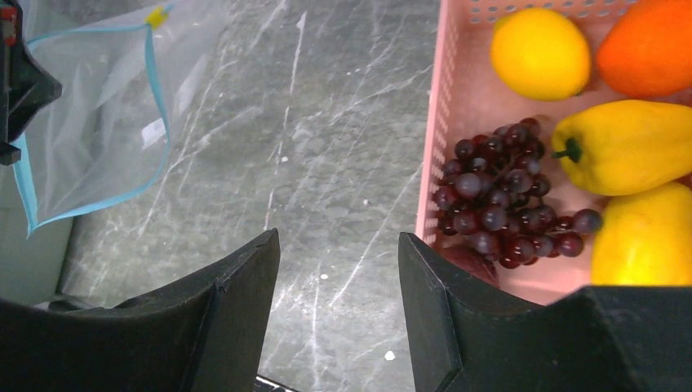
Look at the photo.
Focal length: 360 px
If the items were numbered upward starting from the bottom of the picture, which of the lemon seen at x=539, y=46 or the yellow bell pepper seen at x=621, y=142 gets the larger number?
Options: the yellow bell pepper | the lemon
the lemon
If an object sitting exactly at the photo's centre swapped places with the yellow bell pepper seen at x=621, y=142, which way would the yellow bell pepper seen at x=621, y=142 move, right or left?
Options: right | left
left
